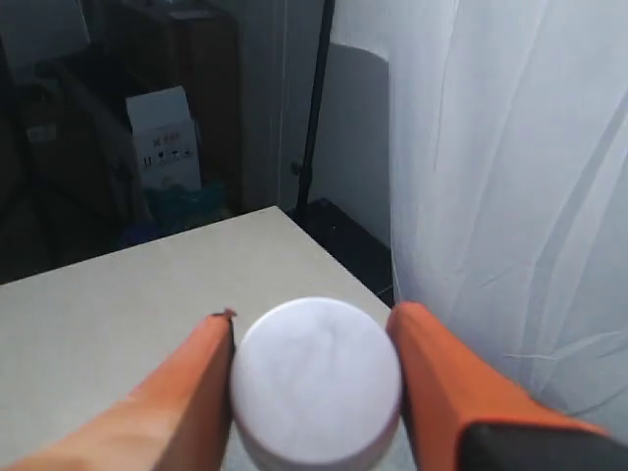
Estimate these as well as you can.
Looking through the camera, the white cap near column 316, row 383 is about 4.0 inches away.
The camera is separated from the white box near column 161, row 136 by 61.2 inches.
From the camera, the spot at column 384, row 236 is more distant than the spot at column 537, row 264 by 25.7 inches.
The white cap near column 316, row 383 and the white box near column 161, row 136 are 61.3 inches apart.
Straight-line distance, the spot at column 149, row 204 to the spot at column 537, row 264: 46.0 inches.
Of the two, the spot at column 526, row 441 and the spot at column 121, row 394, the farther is the spot at column 121, row 394.
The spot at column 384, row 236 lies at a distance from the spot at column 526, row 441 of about 48.0 inches.
